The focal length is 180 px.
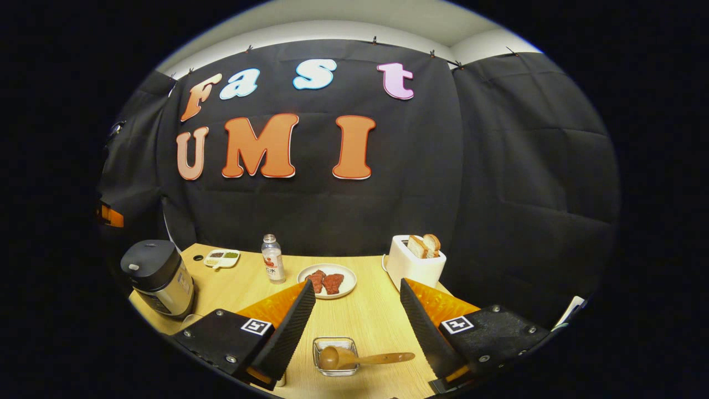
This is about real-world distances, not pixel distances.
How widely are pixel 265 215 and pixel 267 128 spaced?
1.459 ft

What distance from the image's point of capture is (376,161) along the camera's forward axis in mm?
733

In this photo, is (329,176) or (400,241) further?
(329,176)

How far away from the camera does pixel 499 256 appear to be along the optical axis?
0.56 meters

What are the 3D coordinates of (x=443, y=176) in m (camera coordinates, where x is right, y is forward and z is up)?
(0.428, 0.780, 0.150)

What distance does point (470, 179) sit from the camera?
74.2 cm

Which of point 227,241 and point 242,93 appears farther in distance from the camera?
point 227,241

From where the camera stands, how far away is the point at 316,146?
0.69 m

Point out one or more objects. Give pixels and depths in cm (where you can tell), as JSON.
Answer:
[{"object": "wooden table", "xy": [371, 319], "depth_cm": 38.3}, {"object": "rice cooker", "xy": [158, 275]}, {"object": "wooden spoon", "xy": [363, 358]}, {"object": "small bottle", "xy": [271, 266], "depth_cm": 49.4}, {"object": "divided sauce dish", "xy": [221, 257], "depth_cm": 60.6}, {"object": "small clear holder", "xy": [335, 357]}]

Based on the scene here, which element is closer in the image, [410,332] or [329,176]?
[410,332]

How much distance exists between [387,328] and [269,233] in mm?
665

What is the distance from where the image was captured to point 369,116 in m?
0.69

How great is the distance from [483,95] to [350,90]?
672mm

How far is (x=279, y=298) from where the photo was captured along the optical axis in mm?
102

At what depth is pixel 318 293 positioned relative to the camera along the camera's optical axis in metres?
0.48

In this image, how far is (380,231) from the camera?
2.636 feet

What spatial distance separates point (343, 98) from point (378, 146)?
29.7cm

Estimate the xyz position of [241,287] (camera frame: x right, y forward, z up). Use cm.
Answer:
(-39.9, 46.0, -33.0)
